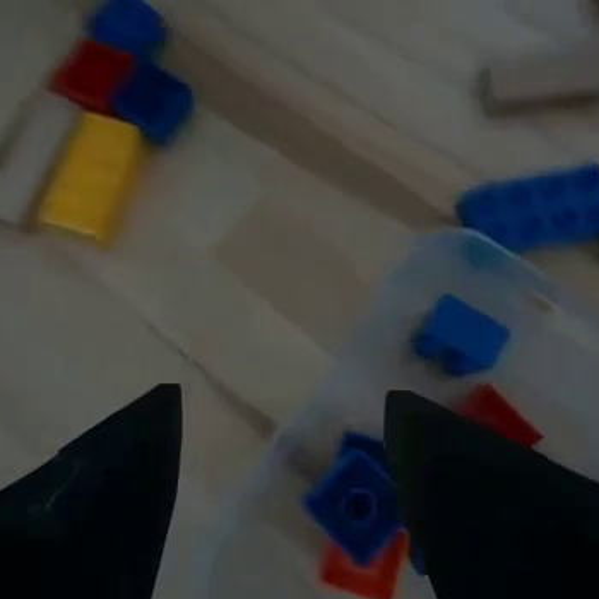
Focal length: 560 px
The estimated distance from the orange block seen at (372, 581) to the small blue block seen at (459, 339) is 10.8 centimeters.
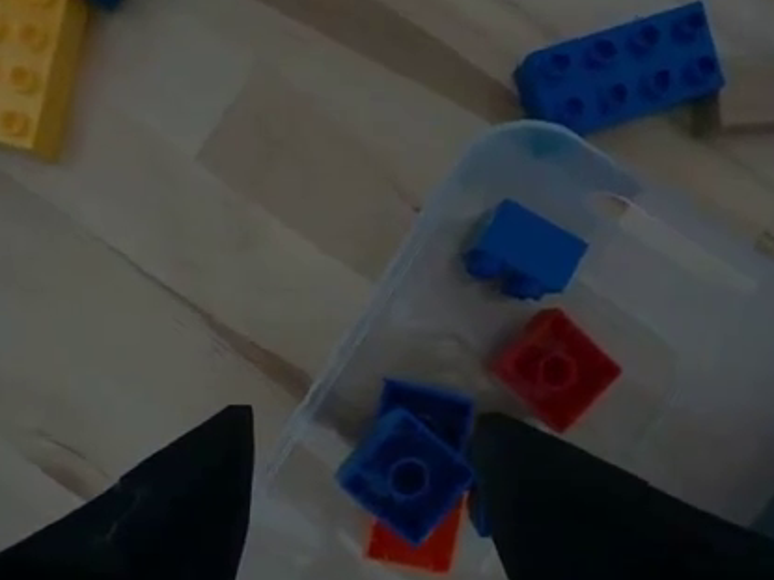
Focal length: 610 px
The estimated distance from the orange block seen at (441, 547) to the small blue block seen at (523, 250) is 10.9 centimeters.
